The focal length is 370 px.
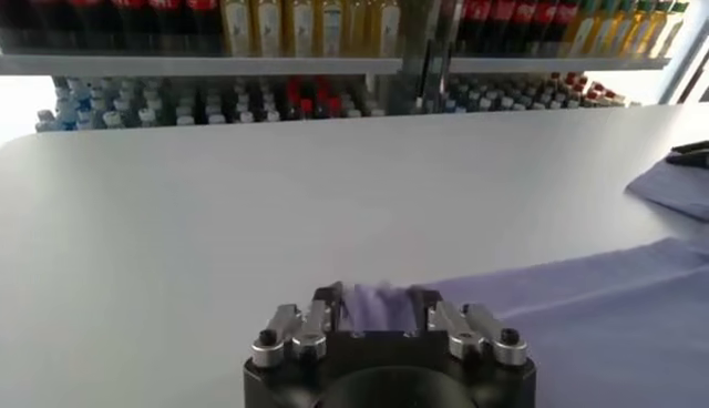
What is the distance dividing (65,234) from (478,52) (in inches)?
41.48

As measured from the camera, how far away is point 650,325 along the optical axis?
237mm

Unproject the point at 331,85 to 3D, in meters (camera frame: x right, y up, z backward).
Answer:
(-0.068, 0.369, -1.088)

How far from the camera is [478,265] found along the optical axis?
0.267 metres

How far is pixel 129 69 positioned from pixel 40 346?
763mm

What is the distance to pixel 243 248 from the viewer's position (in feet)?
0.844

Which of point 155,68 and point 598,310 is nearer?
point 598,310

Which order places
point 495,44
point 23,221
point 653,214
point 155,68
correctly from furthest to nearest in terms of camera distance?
point 495,44
point 155,68
point 653,214
point 23,221

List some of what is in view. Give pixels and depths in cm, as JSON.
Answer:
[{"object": "lavender fabric", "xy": [576, 301], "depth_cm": 24.8}]

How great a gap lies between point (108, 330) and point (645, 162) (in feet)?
1.799

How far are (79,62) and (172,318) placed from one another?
792 mm

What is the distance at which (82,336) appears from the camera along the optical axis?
0.195 m

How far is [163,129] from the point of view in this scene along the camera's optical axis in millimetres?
381

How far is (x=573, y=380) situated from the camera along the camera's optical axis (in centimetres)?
20.2

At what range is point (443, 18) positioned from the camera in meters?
0.807

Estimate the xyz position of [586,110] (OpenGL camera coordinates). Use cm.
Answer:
(35.3, 15.2, -55.2)

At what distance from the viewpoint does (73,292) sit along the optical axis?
21.6 centimetres
